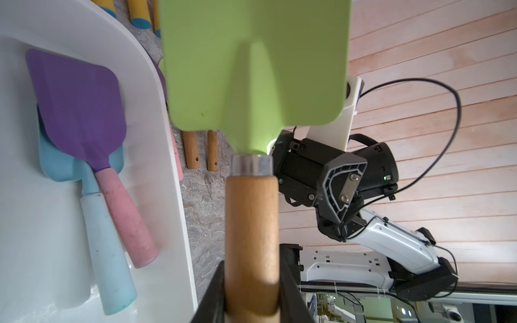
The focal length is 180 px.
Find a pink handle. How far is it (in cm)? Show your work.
Location: (133, 232)
Endpoints: (103, 169), (149, 263)
Size in pixels = sqrt((149 - 103)^2 + (263 - 169)^2) = 105 px
Actual size ≈ 9.8 cm
Distance from the camera = focal length * actual size / size in pixels = 180 * 9.8 / 105 = 16.8 cm
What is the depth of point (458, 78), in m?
0.57
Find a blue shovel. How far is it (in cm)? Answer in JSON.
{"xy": [62, 167], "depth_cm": 15.6}
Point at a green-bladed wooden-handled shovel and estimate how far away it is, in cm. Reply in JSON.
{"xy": [255, 56], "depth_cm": 6.2}
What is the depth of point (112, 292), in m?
0.16
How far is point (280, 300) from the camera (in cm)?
7.4
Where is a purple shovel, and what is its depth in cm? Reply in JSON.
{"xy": [76, 86], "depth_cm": 17.0}
